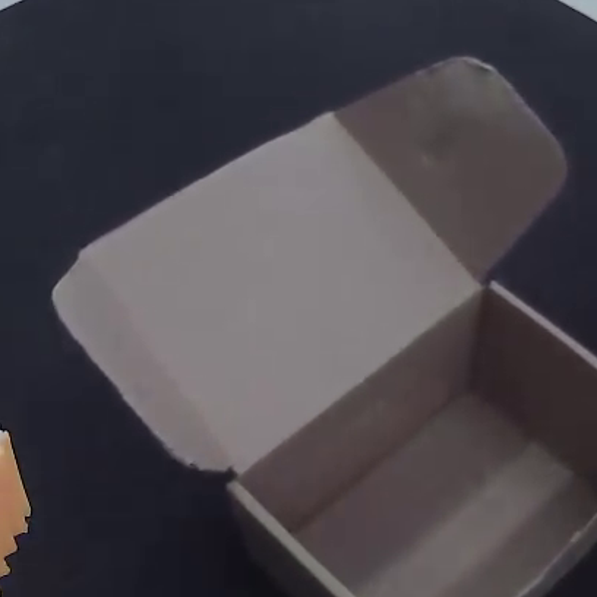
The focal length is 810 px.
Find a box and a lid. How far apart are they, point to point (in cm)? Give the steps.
Box: pixel (293, 318), depth ≈ 37.5 cm
Lid: pixel (234, 308), depth ≈ 37.0 cm
Offset across the image ≈ 2.7 cm
Depth offset = 37.5 - 37.0 = 0.5 cm
Distance = sqrt(offset across the image^2 + depth offset^2) = sqrt(2.7^2 + 0.5^2) = 2.7 cm
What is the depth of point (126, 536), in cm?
42.1
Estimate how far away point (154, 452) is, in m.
0.456
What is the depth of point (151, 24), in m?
0.775
